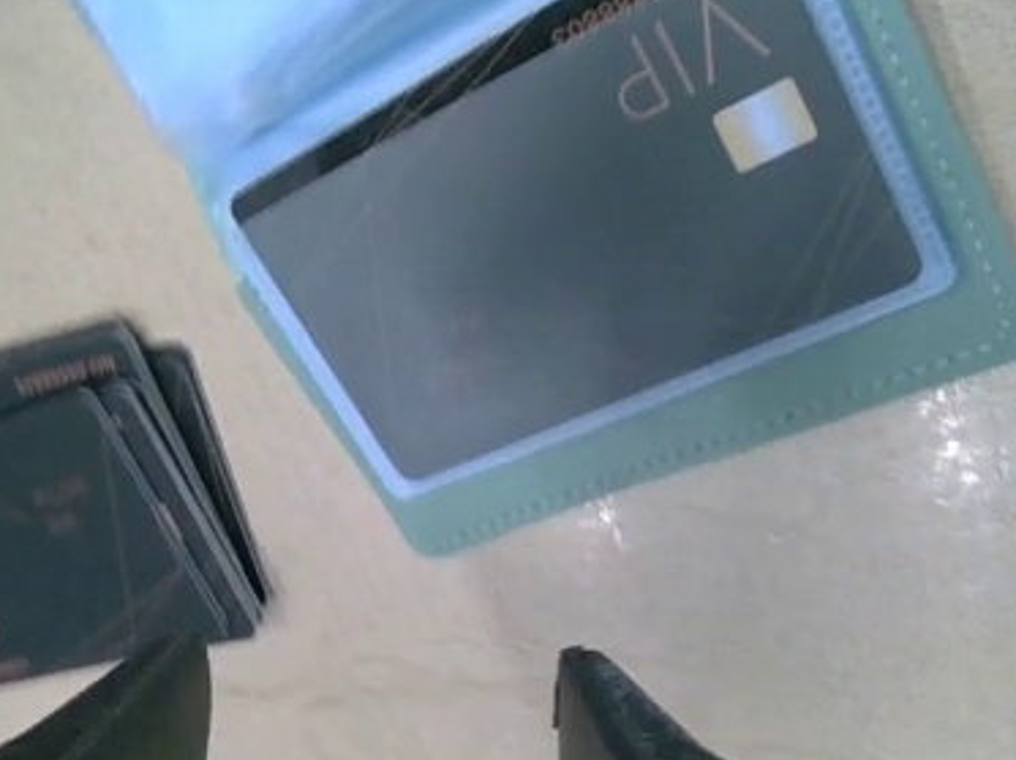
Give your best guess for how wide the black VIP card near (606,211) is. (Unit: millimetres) 55 millimetres
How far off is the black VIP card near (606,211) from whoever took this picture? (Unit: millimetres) 164 millimetres
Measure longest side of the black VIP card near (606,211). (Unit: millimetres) 86 millimetres
